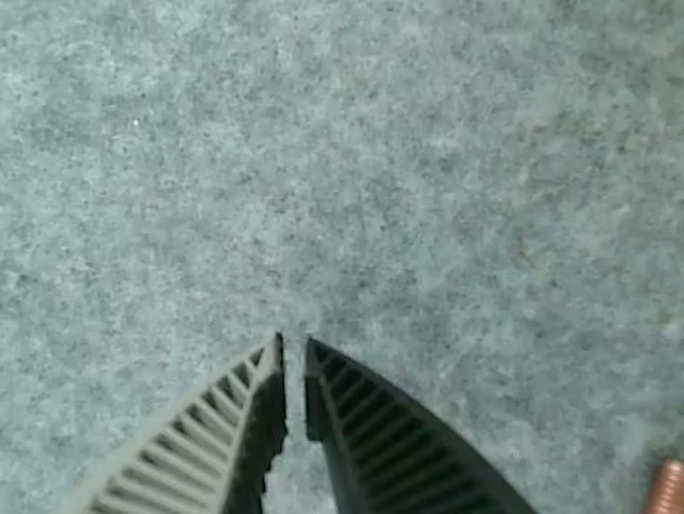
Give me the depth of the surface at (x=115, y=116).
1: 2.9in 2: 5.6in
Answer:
2
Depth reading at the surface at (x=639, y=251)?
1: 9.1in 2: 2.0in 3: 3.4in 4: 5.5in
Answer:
4
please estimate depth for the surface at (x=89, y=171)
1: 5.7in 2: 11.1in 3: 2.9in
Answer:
1
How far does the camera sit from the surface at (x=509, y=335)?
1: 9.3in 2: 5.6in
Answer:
2
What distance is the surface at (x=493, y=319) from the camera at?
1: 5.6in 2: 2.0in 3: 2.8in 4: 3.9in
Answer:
1
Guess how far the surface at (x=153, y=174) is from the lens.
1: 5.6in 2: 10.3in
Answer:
1
